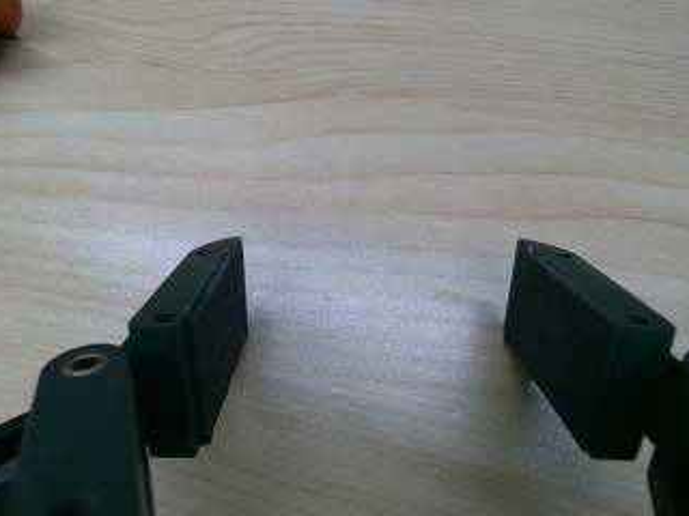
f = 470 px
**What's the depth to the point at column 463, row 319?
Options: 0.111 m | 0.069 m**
0.111 m

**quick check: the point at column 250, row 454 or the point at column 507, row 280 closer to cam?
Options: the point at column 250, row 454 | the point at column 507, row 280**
the point at column 250, row 454

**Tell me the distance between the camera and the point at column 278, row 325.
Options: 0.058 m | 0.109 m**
0.109 m

